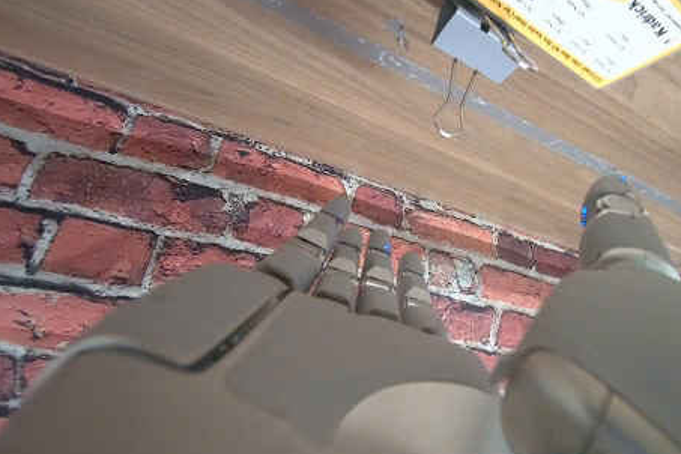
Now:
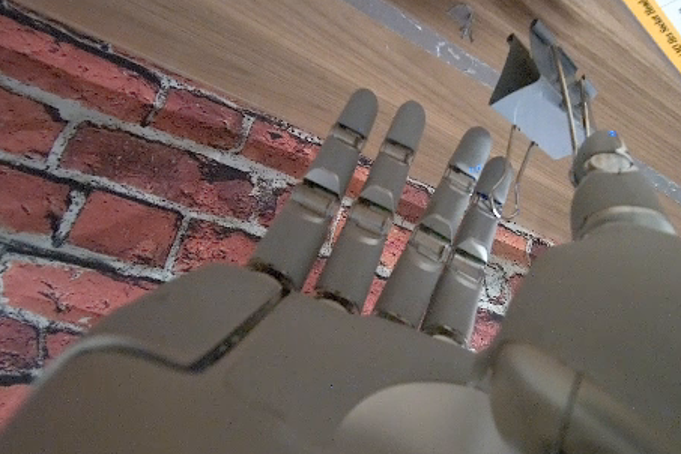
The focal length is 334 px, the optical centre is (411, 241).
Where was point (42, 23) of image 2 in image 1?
[5, 62]
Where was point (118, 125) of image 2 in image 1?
[86, 154]
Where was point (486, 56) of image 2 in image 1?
[422, 61]
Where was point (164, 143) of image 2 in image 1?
[134, 168]
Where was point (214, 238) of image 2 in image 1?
[189, 254]
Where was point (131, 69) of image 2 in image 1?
[97, 100]
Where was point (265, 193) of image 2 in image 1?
[237, 207]
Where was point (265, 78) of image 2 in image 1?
[229, 98]
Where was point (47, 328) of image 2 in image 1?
[24, 356]
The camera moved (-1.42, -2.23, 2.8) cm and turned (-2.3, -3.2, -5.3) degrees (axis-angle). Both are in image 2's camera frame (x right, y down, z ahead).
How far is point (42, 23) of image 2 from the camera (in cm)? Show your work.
Same point in image 1: (5, 62)
Lens distortion: small, but non-square pixels can throw off triangulation
Estimated depth ≈ 35.5 cm
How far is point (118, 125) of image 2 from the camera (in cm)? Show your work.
Same point in image 1: (86, 154)
Lens distortion: small, but non-square pixels can throw off triangulation
Estimated depth ≈ 37.0 cm
